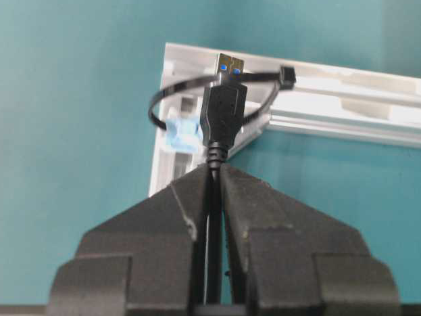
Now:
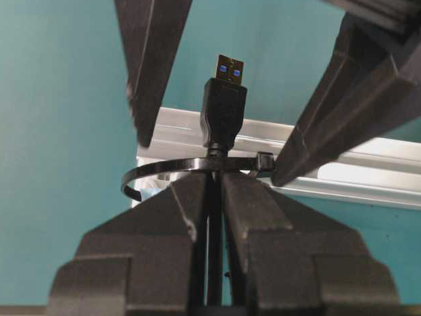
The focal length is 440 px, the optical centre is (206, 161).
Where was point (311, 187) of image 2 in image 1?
[325, 122]
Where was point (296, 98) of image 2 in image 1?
[309, 42]
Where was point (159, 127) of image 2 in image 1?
[176, 64]
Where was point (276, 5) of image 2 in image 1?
out of view
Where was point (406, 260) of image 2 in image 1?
[418, 197]
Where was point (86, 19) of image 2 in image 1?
out of view
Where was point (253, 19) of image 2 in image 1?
out of view
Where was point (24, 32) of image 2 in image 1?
out of view
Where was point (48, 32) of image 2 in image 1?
out of view
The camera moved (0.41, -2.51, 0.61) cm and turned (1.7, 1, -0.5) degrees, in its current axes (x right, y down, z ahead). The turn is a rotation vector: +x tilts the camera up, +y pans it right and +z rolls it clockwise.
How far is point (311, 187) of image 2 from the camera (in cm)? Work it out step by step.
Match in image 1: (325, 122)
Lens distortion: small
Corrected for the turn = (325, 122) rotated by (-1.7, -1, 0.5) degrees = (317, 136)
Disparity in y = 136 − 187 = -51 px
Pixels from centre = 136 − 161 = -25 px
Depth = (focal length × move down − pixels from centre × move ahead) ÷ disparity = (440 × (-2.51) − (-25) × 0.61) ÷ (-51) = (-1104.4 − (-15.25)) ÷ (-51) = -1089.15 ÷ (-51) = 21.4 cm
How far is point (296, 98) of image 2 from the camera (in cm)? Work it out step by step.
Match in image 1: (309, 42)
Lens distortion: small
Corrected for the turn = (309, 42) rotated by (-1.7, -1, 0.5) degrees = (301, 57)
Disparity in y = 57 − 98 = -41 px
Pixels from centre = 57 − 161 = -104 px
Depth = (focal length × move down − pixels from centre × move ahead) ÷ disparity = (440 × (-2.51) − (-104) × 0.61) ÷ (-41) = (-1104.4 − (-63.44)) ÷ (-41) = -1040.96 ÷ (-41) = 25.4 cm
